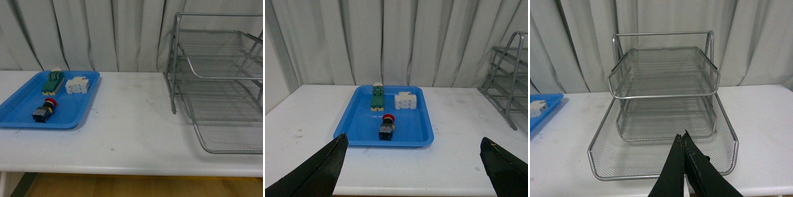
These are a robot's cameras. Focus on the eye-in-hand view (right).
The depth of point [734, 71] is 70.1 centimetres.
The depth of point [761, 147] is 43.5 centimetres.
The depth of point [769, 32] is 57.7 centimetres.
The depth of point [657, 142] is 46.1 centimetres.
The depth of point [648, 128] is 51.3 centimetres.
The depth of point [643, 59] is 66.4 centimetres.
